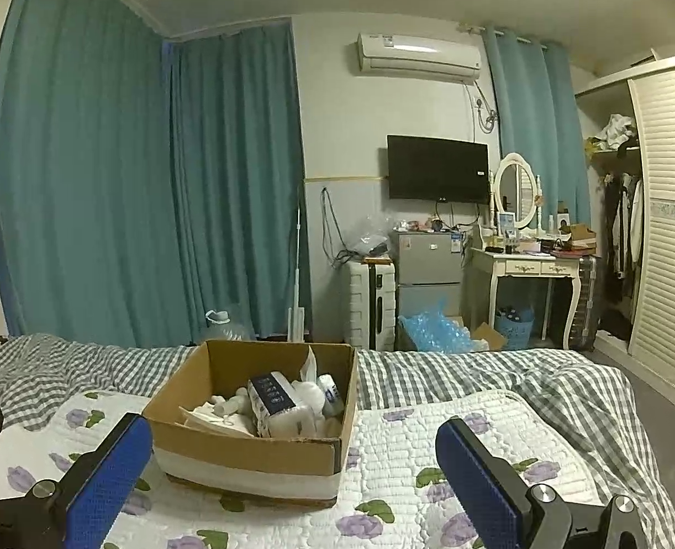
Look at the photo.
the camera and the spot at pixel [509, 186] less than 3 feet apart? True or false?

false

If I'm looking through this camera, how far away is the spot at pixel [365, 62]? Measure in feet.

around 6.5 feet

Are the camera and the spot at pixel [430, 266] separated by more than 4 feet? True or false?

true

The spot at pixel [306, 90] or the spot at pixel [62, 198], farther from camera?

the spot at pixel [306, 90]

